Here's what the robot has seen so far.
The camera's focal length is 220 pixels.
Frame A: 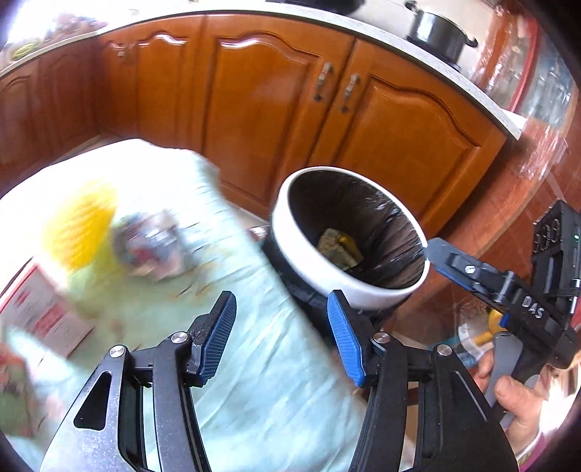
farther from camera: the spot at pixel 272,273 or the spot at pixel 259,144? The spot at pixel 259,144 lies farther out.
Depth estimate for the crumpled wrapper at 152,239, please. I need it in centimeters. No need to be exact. Around 15 cm.
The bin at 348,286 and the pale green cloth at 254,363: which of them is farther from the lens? That would be the bin.
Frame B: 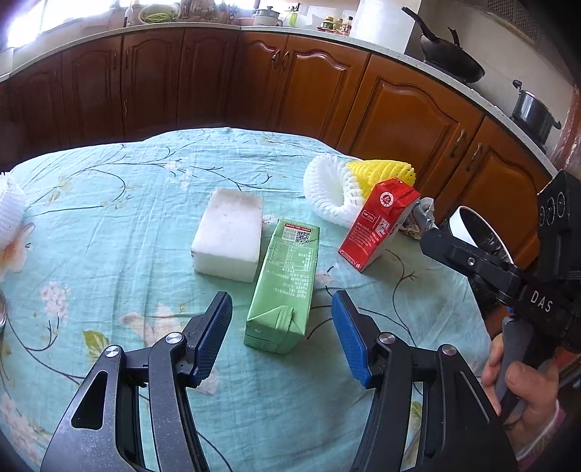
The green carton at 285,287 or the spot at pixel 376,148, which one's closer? Looks like the green carton at 285,287.
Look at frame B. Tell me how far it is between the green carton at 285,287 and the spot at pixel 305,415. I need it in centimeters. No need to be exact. I get 9 cm.
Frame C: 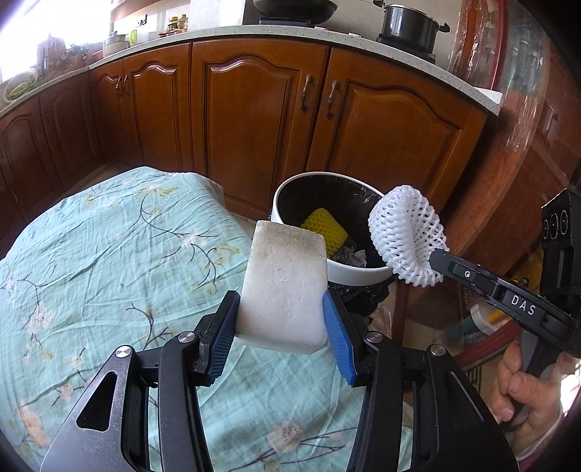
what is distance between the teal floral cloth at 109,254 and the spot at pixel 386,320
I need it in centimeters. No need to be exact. Estimated: 58 cm.
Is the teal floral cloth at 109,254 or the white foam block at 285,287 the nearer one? Pretty sure it's the white foam block.
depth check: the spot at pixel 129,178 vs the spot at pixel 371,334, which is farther The spot at pixel 129,178, I'd say.
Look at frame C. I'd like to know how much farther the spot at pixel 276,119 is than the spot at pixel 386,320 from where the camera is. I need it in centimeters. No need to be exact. It's 11 cm farther away.
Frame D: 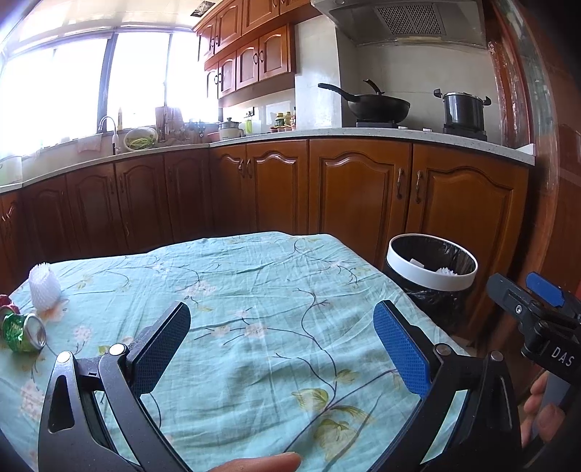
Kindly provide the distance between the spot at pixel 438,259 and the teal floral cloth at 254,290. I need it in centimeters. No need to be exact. Estimated: 43 cm.
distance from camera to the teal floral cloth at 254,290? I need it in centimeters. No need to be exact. It's about 33 cm away.
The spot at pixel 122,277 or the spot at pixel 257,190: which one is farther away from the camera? The spot at pixel 257,190 lies farther out.
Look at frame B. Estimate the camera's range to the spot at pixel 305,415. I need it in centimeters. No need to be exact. It's roughly 11 cm from the lens.
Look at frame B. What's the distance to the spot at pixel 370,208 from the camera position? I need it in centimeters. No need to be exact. 17 cm, roughly.
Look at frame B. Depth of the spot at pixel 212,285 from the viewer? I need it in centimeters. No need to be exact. Around 16 cm.
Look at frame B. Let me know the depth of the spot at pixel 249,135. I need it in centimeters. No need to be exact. The camera is 48 cm from the spot at pixel 249,135.
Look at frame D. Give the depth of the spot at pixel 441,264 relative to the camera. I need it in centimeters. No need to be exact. The depth is 43 cm.
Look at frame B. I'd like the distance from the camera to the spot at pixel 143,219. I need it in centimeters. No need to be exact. About 19 cm from the camera.
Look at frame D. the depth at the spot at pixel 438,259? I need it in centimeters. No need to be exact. 43 cm, roughly.
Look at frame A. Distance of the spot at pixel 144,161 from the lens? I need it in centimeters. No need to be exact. I'd say 26 cm.
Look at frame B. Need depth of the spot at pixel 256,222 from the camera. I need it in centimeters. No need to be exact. Depth: 18 cm.
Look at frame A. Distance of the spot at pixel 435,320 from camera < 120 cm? Yes
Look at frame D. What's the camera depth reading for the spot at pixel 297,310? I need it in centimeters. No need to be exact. About 29 cm.
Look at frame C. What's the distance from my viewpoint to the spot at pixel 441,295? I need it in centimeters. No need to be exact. Its depth is about 62 cm.
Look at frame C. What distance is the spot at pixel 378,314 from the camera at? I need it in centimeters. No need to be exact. Close to 51 cm.
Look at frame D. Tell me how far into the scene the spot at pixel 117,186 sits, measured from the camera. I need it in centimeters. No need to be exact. Estimated at 113 cm.
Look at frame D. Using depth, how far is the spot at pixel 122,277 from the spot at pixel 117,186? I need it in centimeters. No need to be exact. About 115 cm, straight-line.
